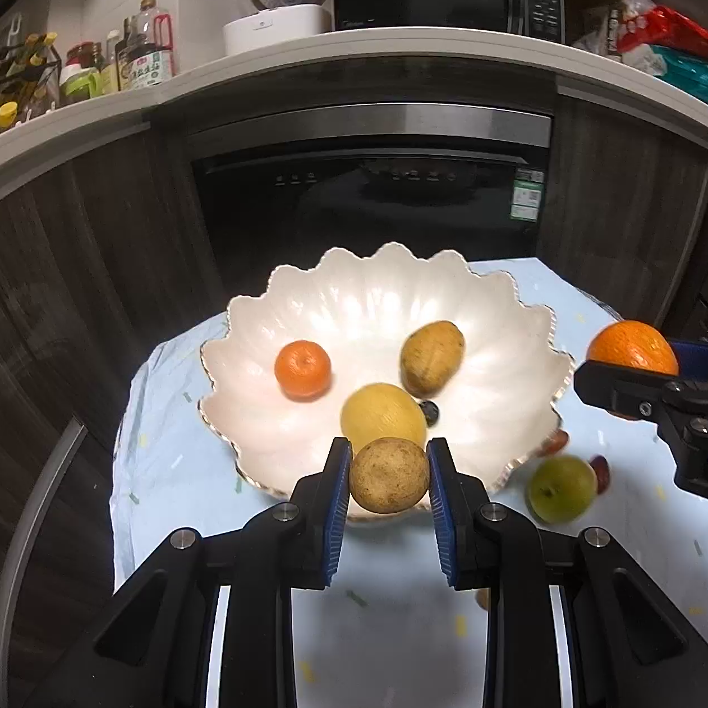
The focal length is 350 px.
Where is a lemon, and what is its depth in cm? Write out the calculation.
Position in the image: (378, 410)
Edge pixels: (341, 420), (422, 413)
Size in the image = √((422 − 341)² + (420 − 413)²) = 81 px
True size ≈ 5.3 cm
Distance from the camera = focal length × true size / size in the image = 350 × 5.3 / 81 = 22.9 cm
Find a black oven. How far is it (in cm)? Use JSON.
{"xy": [431, 177], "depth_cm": 46.2}
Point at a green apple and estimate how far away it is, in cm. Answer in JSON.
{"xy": [562, 488], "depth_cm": 18.7}
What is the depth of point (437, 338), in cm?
28.6
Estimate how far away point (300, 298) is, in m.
0.328
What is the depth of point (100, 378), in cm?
38.2
